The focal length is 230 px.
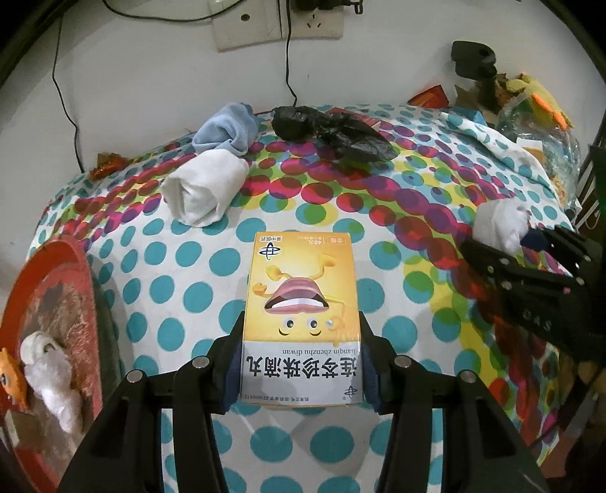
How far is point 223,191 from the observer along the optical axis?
159 mm

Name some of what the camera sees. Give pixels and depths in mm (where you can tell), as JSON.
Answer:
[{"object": "black plastic bag", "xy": [333, 133], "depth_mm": 195}, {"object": "blue sock roll", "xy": [227, 129], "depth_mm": 179}, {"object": "red tray", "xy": [76, 273]}, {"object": "white sock roll", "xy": [205, 190], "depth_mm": 150}, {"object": "dotted tablecloth", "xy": [182, 288], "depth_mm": 155}, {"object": "white plush toy", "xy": [49, 376]}]

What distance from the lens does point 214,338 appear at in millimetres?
136

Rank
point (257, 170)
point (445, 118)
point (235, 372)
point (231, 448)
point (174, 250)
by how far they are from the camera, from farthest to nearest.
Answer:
point (445, 118), point (257, 170), point (174, 250), point (231, 448), point (235, 372)

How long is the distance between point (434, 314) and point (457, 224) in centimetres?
9.1

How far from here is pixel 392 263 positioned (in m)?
0.157

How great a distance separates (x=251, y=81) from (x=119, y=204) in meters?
0.237

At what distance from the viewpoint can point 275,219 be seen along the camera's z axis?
18.4 cm

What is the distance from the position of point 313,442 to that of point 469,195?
10.04 inches

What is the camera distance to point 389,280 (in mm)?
151

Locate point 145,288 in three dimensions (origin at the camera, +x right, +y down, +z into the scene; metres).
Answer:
(-0.125, 0.025, 0.156)

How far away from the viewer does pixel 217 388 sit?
0.214ft

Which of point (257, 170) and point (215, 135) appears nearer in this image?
point (215, 135)

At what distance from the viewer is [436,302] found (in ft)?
0.458

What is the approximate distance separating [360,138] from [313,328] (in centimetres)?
18.8

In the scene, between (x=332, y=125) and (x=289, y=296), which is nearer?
(x=289, y=296)

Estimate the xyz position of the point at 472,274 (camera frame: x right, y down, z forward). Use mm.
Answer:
(133, 13, 147)

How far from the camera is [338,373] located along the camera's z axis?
3.28 inches
